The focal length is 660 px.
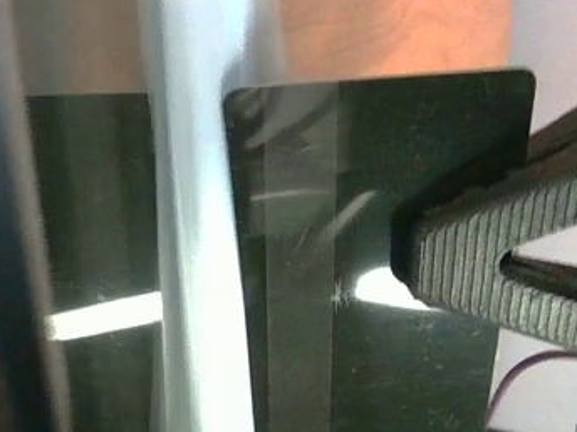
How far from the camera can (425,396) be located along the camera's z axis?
13.8 cm

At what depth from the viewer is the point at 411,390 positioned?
5.37 inches

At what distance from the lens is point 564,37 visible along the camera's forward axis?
59.5 cm

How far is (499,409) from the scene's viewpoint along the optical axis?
0.73m

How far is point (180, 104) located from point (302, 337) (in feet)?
0.18

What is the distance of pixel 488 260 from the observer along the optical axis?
4.77 inches

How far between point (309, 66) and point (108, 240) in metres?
0.10

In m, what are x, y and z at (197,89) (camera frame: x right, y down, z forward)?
(-0.013, -0.018, 0.096)

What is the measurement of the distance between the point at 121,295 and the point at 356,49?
14.1 centimetres

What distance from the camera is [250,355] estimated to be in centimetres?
12.4

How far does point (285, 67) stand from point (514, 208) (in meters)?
0.06

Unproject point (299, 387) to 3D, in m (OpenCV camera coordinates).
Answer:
(0.002, 0.034, 0.130)

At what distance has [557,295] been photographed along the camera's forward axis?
0.12m

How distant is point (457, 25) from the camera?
1.148ft

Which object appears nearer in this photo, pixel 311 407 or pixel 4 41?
pixel 4 41

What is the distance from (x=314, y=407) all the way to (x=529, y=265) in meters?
0.05

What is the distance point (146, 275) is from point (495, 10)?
44.1cm

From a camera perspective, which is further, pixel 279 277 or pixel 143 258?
pixel 279 277

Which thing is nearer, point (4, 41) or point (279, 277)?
point (4, 41)

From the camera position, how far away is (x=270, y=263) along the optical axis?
119 millimetres

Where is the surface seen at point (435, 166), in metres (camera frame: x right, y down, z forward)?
(0.025, -0.008, 0.121)

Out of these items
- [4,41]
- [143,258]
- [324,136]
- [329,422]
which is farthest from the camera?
[329,422]

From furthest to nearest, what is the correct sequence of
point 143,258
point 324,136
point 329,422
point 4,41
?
point 329,422, point 324,136, point 143,258, point 4,41
